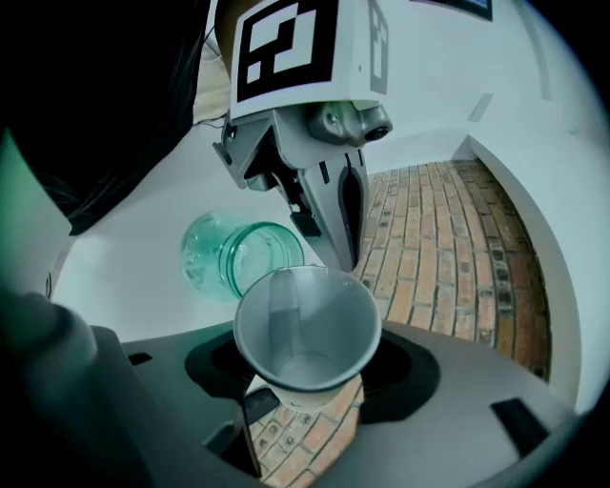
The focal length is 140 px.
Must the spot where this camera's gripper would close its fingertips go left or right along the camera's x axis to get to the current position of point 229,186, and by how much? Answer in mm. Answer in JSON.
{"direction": "left", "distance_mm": 169}

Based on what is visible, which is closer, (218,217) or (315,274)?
(315,274)

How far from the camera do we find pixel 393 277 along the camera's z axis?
0.410 metres

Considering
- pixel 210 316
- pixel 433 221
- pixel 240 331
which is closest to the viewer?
pixel 240 331

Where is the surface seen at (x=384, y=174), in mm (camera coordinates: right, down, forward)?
(525, -495, 863)

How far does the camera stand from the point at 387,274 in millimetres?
430

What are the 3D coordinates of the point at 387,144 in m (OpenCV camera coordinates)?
(0.529, -0.685, 0.772)

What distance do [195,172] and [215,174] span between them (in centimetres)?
4.3

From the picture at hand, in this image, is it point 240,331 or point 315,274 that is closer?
point 240,331

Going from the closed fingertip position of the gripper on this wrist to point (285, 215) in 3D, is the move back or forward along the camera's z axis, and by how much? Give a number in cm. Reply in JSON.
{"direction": "forward", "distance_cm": 29.1}

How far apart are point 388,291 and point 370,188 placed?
69.6cm

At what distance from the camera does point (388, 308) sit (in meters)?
0.359

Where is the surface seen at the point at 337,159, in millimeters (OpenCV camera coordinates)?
(21, -62, 92)

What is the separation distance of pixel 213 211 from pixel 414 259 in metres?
0.568

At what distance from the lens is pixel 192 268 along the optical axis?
0.235 m

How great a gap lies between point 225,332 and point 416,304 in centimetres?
43.4

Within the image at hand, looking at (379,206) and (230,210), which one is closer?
(230,210)

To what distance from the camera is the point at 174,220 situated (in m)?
0.213

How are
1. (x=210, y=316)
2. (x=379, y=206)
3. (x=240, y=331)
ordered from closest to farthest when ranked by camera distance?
(x=240, y=331) < (x=210, y=316) < (x=379, y=206)

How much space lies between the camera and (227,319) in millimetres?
281

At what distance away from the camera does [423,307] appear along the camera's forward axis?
11.98 inches

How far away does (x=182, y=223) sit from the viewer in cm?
22.3

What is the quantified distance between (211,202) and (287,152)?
0.908 ft

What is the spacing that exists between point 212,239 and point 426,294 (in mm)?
539

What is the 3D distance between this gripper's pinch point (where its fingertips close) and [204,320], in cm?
27.1

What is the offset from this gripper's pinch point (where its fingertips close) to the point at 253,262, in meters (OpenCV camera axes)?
(-0.116, -0.018, 0.205)

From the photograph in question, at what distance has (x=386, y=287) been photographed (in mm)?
403
